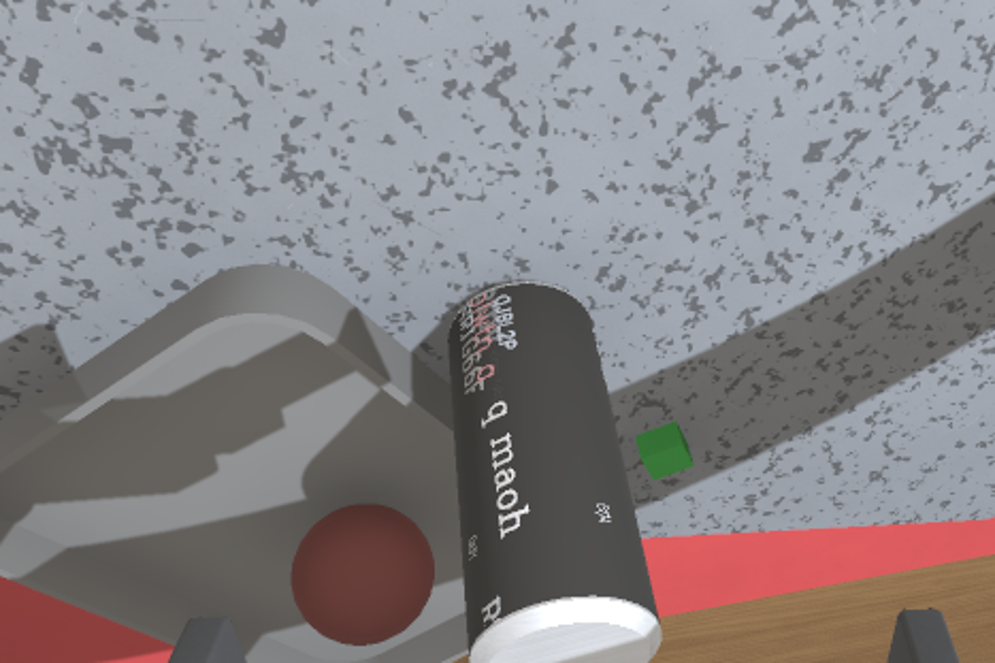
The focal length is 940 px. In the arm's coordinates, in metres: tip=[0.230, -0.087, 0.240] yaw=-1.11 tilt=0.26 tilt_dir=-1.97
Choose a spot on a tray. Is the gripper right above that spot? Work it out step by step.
Tray: at (222, 478)
Going straight down, the gripper lands at: (478, 44)
Error right in the picture: about -0.123 m
Error up in the picture: about -0.167 m
Picture right, in the arm's axes = (cos(yaw), sin(yaw)) = (cos(-1.11), sin(-1.11)) = (0.445, -0.896)
Picture up, in the arm's axes = (-sin(yaw), cos(yaw)) = (0.896, 0.445)
Move = error right * picture right + error up * picture up = -0.123 * (0.445, -0.896) + (-0.167) * (0.896, 0.445) = (-0.204, 0.036) m
New position = tip + move = (0.230, -0.087) + (-0.204, 0.036) = (0.026, -0.051) m
Length of the move = sqrt((-0.204)^2 + 0.036^2) = 0.207 m
Lined up (within 0.02 m)? 0.207 >= 0.02, so no
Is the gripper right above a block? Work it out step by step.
Block: at (663, 450)
Going straight down, the gripper lands at: (478, 44)
Error right in the picture: about 0.053 m
Error up in the picture: about -0.177 m
Picture right, in the arm's axes = (cos(yaw), sin(yaw)) = (cos(-1.11), sin(-1.11)) = (0.445, -0.896)
Picture up, in the arm's axes = (-sin(yaw), cos(yaw)) = (0.896, 0.445)
Move = error right * picture right + error up * picture up = 0.053 * (0.445, -0.896) + (-0.177) * (0.896, 0.445) = (-0.135, -0.126) m
New position = tip + move = (0.230, -0.087) + (-0.135, -0.126) = (0.095, -0.213) m
Length of the move = sqrt((-0.135)^2 + (-0.126)^2) = 0.185 m
Lined up (within 0.02 m)? 0.185 >= 0.02, so no
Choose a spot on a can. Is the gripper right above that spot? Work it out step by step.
Can: at (544, 504)
Going straight down, the gripper lands at: (478, 44)
Error right in the picture: about 0.000 m
Error up in the picture: about -0.085 m
Picture right, in the arm's axes = (cos(yaw), sin(yaw)) = (cos(-1.11), sin(-1.11)) = (0.445, -0.896)
Picture up, in the arm's axes = (-sin(yaw), cos(yaw)) = (0.896, 0.445)
Move = error right * picture right + error up * picture up = 0.000 * (0.445, -0.896) + (-0.085) * (0.896, 0.445) = (-0.076, -0.038) m
New position = tip + move = (0.230, -0.087) + (-0.076, -0.038) = (0.154, -0.125) m
Length of the move = sqrt((-0.076)^2 + (-0.038)^2) = 0.085 m
Lined up (within 0.02 m)? 0.085 >= 0.02, so no
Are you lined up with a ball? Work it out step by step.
Ball: at (363, 574)
Going straight down, the gripper lands at: (478, 44)
Error right in the picture: about -0.071 m
Error up in the picture: about -0.181 m
Picture right, in the arm's axes = (cos(yaw), sin(yaw)) = (cos(-1.11), sin(-1.11)) = (0.445, -0.896)
Picture up, in the arm's axes = (-sin(yaw), cos(yaw)) = (0.896, 0.445)
Move = error right * picture right + error up * picture up = -0.071 * (0.445, -0.896) + (-0.181) * (0.896, 0.445) = (-0.194, -0.017) m
New position = tip + move = (0.230, -0.087) + (-0.194, -0.017) = (0.036, -0.104) m
Length of the move = sqrt((-0.194)^2 + (-0.017)^2) = 0.195 m
Lined up (within 0.02 m)? 0.195 >= 0.02, so no
